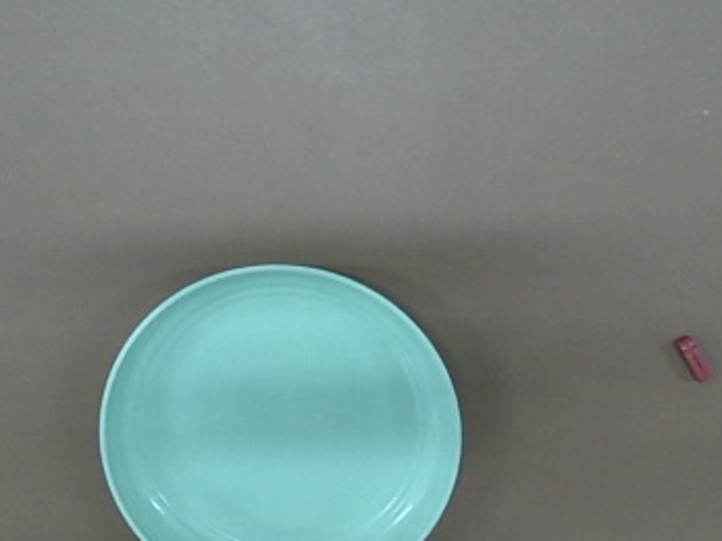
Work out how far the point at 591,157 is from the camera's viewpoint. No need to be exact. 0.44 m
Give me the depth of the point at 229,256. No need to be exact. 0.45 m
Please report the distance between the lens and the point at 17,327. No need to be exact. 0.45 m
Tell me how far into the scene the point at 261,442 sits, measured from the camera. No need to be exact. 0.46 m
